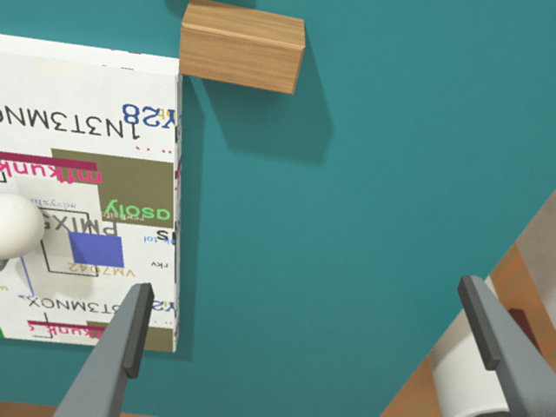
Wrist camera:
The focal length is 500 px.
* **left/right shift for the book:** Left: 111 mm.
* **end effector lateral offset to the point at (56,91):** Left: 111 mm.
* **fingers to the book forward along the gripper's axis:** 138 mm.
